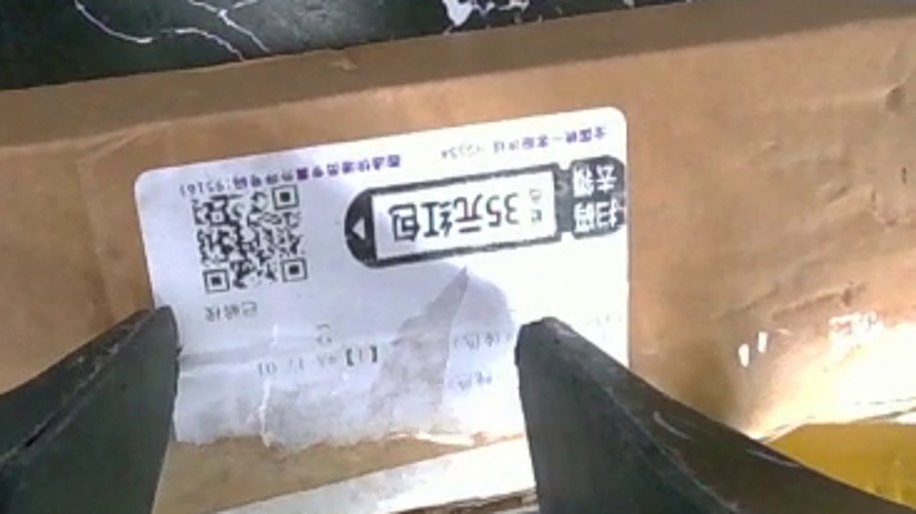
Give me the longest visible dimension of the label at (350, 288). Answer: 0.070 metres.
Where along the depth axis is the label at (350, 288), counting from the camera? Answer: 0.148 metres.
